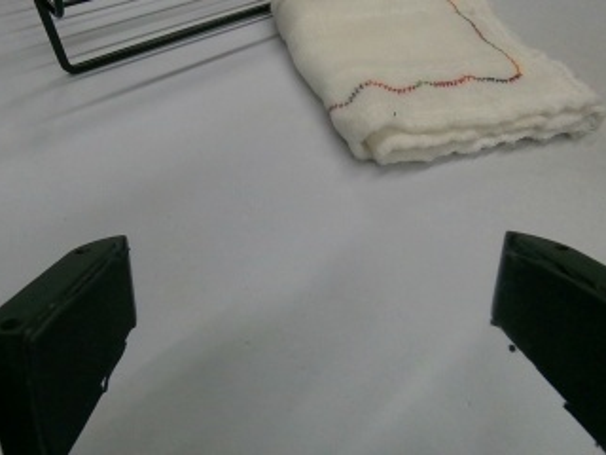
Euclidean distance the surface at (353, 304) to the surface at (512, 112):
12.2 cm
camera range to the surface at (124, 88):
19.0 cm
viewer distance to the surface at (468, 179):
18.6 cm
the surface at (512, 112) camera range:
19.4 cm
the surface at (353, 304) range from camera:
14.2 cm
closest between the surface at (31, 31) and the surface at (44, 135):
the surface at (44, 135)
